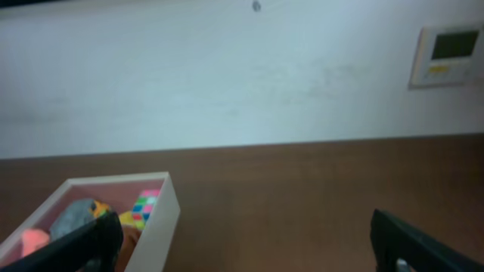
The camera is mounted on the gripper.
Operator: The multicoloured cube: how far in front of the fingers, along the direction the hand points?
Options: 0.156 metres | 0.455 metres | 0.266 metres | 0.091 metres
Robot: 0.266 metres
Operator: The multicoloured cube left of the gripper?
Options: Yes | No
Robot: Yes
